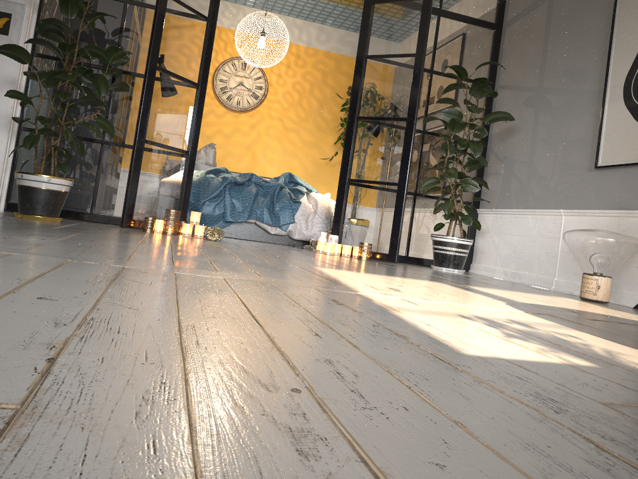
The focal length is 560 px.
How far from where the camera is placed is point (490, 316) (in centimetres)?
186

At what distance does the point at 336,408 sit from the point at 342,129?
7.19m

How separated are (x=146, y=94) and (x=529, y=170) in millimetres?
3096

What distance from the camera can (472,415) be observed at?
725 millimetres

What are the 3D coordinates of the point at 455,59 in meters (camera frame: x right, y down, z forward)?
(1.28, -1.68, 5.14)

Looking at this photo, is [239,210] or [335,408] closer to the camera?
[335,408]

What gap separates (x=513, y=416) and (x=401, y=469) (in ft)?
0.94

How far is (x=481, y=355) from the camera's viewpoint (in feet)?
3.73

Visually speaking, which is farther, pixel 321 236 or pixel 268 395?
pixel 321 236

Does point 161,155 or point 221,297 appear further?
point 161,155

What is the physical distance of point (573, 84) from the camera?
4.19 m

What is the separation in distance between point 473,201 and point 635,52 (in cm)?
197

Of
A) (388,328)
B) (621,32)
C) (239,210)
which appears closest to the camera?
(388,328)

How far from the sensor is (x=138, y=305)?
44.8 inches

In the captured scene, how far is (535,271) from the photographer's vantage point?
438 cm

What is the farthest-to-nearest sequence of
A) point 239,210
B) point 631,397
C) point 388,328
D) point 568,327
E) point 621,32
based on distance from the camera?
point 239,210 > point 621,32 > point 568,327 > point 388,328 > point 631,397

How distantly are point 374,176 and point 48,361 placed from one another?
165 inches

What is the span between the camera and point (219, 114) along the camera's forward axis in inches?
283

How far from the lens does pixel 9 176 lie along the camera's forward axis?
420 centimetres

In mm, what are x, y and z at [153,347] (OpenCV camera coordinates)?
(-240, 156, 823)

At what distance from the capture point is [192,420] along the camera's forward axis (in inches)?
22.5

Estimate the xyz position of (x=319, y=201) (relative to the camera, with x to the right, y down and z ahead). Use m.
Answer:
(0.01, -0.36, 5.38)

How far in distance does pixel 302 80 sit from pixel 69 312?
6867 millimetres
